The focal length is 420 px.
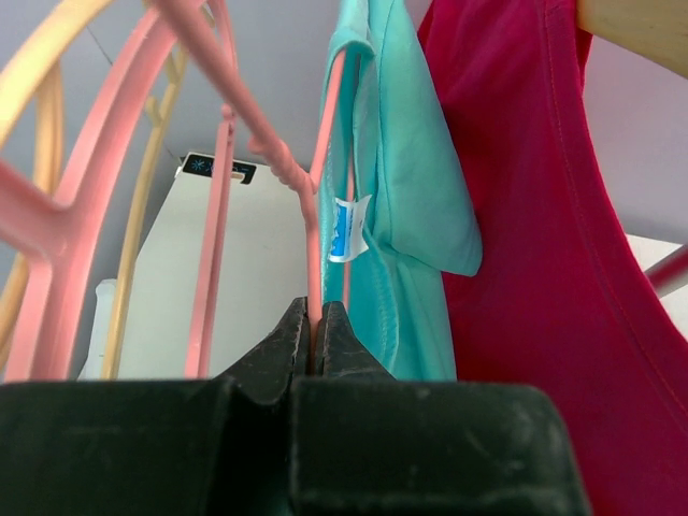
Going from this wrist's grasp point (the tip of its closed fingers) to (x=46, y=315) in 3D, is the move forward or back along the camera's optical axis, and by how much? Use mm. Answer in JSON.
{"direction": "back", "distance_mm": 38}

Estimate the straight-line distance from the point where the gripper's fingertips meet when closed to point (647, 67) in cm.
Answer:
39.1

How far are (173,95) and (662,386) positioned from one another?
0.280 meters

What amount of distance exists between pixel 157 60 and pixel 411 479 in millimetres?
191

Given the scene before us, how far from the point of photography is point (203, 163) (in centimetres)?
63.6

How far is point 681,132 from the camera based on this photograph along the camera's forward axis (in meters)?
0.407

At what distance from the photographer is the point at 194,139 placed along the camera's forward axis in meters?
0.621

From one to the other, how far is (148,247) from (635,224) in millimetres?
649

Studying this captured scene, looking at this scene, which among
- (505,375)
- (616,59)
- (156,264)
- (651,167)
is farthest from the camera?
(156,264)

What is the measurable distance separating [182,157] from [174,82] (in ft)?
1.408

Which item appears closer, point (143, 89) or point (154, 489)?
point (154, 489)

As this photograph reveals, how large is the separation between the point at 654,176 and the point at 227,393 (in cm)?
57.0

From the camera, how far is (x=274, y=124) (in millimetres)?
557

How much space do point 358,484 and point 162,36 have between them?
19.9 centimetres

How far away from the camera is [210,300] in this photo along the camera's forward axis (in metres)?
0.224

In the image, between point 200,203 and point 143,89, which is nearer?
point 143,89

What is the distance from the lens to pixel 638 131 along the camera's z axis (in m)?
0.420

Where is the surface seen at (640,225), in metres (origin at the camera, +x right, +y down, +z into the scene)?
(0.392, -0.048, 0.538)

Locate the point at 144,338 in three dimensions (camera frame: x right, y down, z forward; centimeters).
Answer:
(-24.1, 9.6, 52.9)

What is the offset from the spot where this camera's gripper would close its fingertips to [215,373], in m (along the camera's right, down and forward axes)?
(-0.139, 0.117, 0.357)

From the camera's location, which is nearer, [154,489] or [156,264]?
[154,489]

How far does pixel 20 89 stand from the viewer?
116mm

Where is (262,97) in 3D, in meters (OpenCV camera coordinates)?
(-0.089, -0.201, 0.512)

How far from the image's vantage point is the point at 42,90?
0.132 meters

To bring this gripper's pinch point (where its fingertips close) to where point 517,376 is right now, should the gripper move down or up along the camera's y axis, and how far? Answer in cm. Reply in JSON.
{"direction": "down", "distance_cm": 5.0}

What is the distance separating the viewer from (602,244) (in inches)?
6.74

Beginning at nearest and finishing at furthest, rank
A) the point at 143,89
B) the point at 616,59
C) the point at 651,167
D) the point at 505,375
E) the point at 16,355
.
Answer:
the point at 16,355 < the point at 143,89 < the point at 505,375 < the point at 616,59 < the point at 651,167
